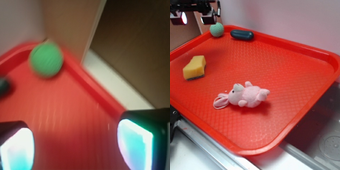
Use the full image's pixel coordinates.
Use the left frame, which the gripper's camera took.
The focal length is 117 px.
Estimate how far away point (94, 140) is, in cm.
13.2
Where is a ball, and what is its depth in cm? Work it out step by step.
Location: (46, 59)
Opposite edges: (39, 44), (54, 75)
Size in the image = sqrt((54 - 39)^2 + (75 - 44)^2) = 34 px
Real size ≈ 3.9 cm
Depth = focal length * real size / size in the image = 117 * 3.9 / 34 = 13.4 cm
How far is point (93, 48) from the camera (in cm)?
17.8
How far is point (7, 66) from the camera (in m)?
0.142
